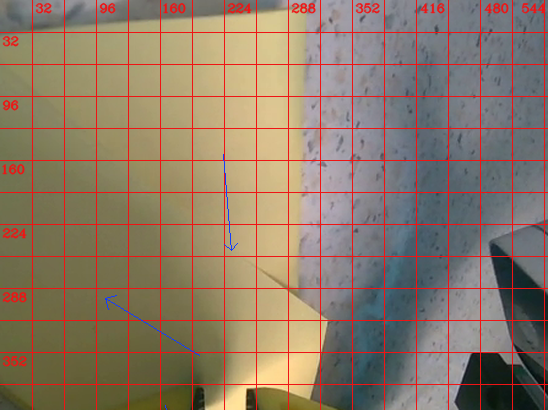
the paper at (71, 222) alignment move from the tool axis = 0.021m to the left; 0.045m up.
